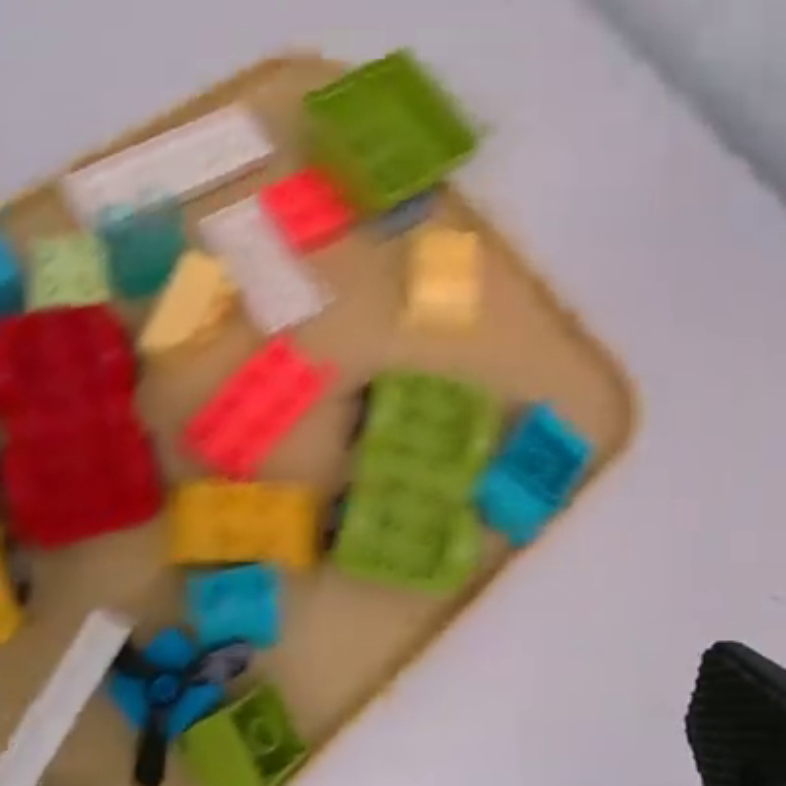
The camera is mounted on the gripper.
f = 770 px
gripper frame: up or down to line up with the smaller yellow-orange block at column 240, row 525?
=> Down
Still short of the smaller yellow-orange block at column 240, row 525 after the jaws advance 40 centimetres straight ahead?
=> No
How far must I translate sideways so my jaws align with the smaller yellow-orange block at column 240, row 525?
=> 0.040 metres left
